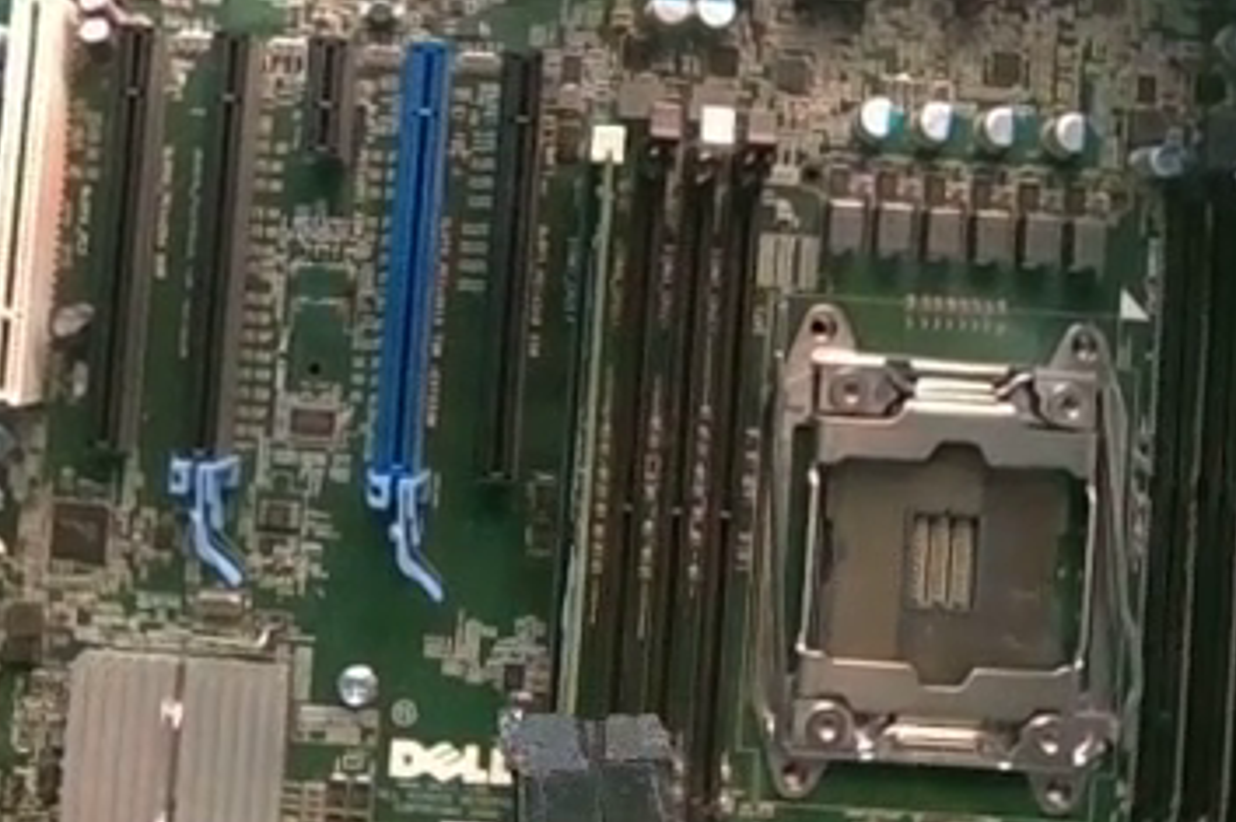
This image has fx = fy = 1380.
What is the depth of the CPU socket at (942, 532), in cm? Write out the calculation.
Real span ≈ 8.4 cm
Edge pixels: (934, 763), (949, 361)
Span in the image = √((949 - 934)² + (763 - 361)²) = 402 px
Distance = focal length × real span / span in the image = 1380 × 8.4 / 402 = 28.8 cm
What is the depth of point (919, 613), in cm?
29.0
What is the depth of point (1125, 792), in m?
0.29
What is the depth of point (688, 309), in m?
0.29
